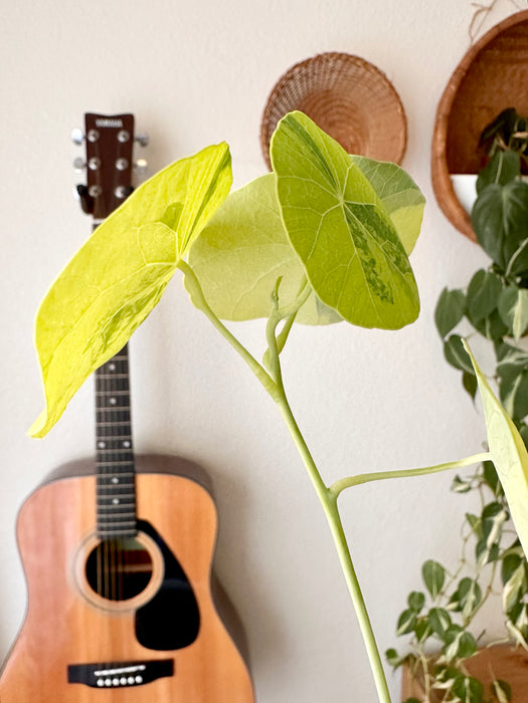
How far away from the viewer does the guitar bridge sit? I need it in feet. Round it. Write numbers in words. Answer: Five feet
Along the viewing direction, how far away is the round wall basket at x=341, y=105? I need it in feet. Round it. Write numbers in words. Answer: Five feet
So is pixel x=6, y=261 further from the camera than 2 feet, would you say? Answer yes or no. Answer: Yes
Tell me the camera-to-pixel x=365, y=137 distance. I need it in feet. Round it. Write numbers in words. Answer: Five feet
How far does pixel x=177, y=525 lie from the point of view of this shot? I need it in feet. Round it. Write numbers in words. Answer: Five feet
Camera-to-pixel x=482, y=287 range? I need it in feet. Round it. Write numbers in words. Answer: Five feet
